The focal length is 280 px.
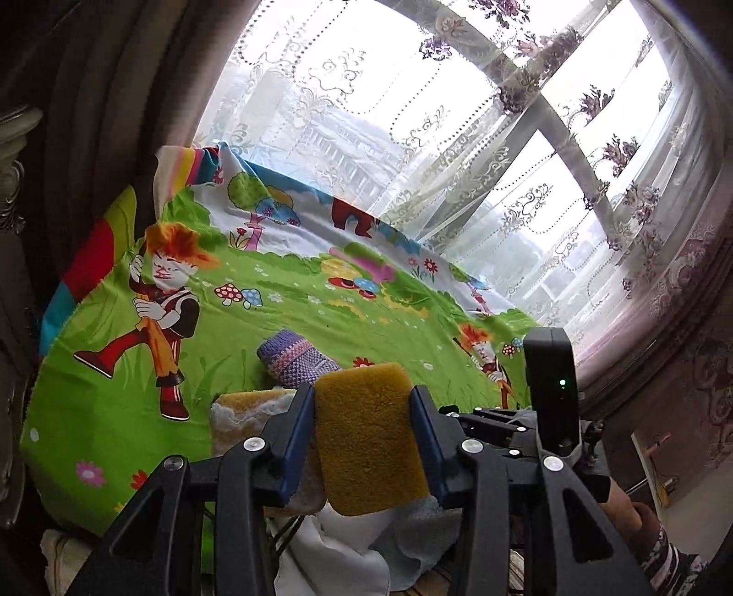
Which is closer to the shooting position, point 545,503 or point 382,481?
point 545,503

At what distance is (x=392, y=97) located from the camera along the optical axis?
0.436 m

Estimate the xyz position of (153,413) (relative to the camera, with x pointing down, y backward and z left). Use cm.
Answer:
(8.2, -18.3, 17.8)

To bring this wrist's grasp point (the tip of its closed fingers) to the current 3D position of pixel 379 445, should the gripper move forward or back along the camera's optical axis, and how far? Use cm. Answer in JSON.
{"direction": "back", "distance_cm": 2.8}

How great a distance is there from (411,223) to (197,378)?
602 millimetres

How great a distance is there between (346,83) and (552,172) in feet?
1.853

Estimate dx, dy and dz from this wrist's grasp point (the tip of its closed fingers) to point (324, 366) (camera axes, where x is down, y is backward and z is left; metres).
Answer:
(0.019, -0.166, 0.039)

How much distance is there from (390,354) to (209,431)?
279 mm

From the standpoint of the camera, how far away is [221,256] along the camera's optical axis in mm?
372

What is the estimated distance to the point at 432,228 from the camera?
692 mm

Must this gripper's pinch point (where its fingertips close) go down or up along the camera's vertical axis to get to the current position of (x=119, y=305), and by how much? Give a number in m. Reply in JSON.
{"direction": "up", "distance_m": 0.046}

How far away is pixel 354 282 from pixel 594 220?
83.4 cm

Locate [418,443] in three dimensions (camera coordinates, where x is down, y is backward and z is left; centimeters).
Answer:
(4.6, -9.3, -2.1)

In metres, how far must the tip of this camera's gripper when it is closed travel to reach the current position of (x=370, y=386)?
0.020

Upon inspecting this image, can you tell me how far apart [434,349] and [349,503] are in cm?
42.3

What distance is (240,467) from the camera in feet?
0.208

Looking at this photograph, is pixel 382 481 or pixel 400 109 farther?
pixel 400 109

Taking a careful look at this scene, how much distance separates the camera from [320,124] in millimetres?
472

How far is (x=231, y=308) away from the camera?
31.7 cm

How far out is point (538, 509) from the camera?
5.0cm

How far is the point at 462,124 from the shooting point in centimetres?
47.5

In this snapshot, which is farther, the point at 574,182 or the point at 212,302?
the point at 574,182

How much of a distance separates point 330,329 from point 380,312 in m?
0.126

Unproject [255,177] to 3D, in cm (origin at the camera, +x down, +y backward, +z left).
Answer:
(-28.1, -49.0, 21.2)

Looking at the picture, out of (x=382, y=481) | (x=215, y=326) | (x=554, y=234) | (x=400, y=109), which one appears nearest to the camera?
(x=382, y=481)

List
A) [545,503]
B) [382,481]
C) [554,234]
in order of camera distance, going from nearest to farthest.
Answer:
[545,503]
[382,481]
[554,234]

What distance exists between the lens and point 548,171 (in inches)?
21.86
